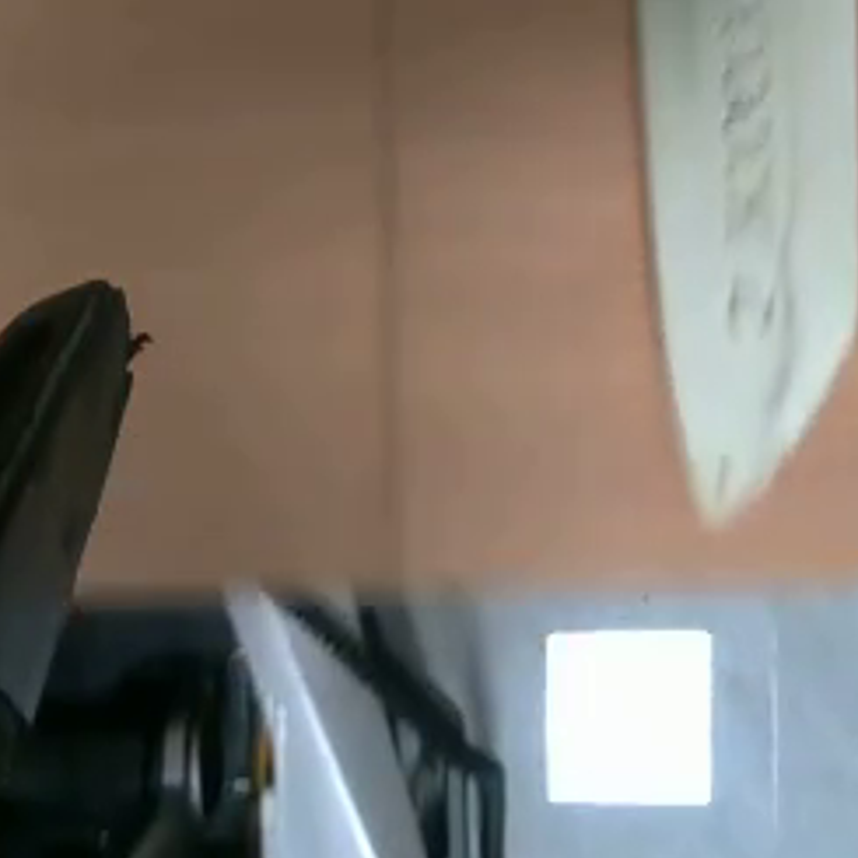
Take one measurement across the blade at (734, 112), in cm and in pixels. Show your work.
Real size ≈ 4.5 cm
Edges: (646, 119), (855, 104)
Size in pixels = √((855 - 646)² + (119 - 104)²) = 210 px
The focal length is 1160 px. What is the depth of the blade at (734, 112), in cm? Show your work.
Distance = focal length × real size / size in pixels = 1160 × 4.5 / 210 = 24.9 cm
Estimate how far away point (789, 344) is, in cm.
25.3
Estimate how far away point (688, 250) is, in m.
0.247
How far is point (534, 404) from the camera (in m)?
0.260
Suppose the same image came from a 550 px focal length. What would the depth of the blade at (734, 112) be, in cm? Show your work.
Distance = focal length × real size / size in pixels = 550 × 4.5 / 210 = 11.8 cm
